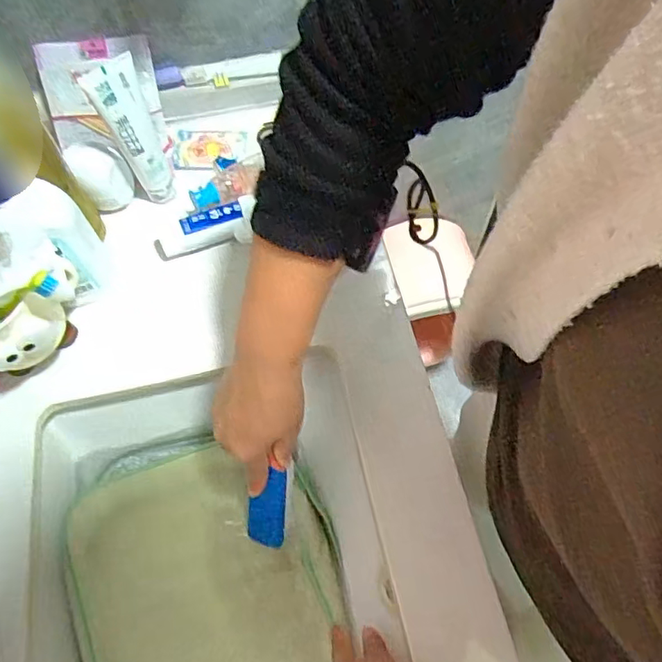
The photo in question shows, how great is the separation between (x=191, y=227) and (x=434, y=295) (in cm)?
48.7

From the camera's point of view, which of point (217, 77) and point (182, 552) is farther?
point (217, 77)

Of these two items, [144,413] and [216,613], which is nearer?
[216,613]

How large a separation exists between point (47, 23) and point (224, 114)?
20.8 cm

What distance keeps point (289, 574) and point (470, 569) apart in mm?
175

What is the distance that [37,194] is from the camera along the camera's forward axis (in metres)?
0.476

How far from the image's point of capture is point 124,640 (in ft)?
1.602

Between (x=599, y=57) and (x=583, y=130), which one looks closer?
(x=583, y=130)

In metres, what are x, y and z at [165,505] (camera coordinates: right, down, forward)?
(-0.159, 0.168, 0.526)

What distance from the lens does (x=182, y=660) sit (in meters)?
0.492

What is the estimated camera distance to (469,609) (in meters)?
0.441

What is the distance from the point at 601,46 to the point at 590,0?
1.8 cm

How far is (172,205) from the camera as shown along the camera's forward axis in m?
0.644

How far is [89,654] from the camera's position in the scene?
18.97 inches

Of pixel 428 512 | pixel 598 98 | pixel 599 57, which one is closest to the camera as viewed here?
pixel 598 98

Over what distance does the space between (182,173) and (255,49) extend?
0.575 ft

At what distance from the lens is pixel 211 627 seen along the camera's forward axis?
0.506 meters

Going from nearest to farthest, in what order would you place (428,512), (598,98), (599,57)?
(598,98) < (599,57) < (428,512)

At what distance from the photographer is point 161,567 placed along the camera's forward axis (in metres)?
0.515

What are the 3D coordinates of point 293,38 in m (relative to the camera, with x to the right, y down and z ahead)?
(-0.046, -0.355, 0.663)

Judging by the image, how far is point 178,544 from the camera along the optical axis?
524 millimetres

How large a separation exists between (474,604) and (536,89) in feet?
1.281

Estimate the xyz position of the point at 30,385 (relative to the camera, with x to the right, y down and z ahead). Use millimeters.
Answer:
(-299, 54, 543)
